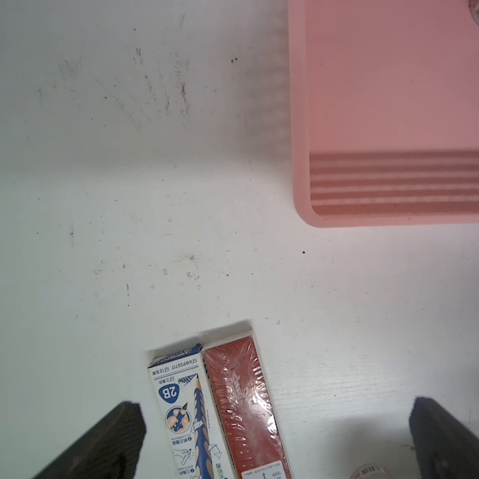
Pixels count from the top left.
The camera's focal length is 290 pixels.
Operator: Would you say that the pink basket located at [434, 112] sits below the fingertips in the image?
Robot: No.
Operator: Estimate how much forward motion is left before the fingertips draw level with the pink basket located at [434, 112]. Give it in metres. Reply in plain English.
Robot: The approach-axis offset between the TCP and the pink basket located at [434, 112] is 0.232 m.
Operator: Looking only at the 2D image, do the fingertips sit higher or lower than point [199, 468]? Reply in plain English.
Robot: In the 2D image, the fingertips appear higher than point [199, 468].
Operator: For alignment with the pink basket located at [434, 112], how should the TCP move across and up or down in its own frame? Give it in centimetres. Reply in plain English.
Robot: The in-plane displacement from the gripper axis to the pink basket located at [434, 112] amounts to 14.7 cm to the right and 7.6 cm up.
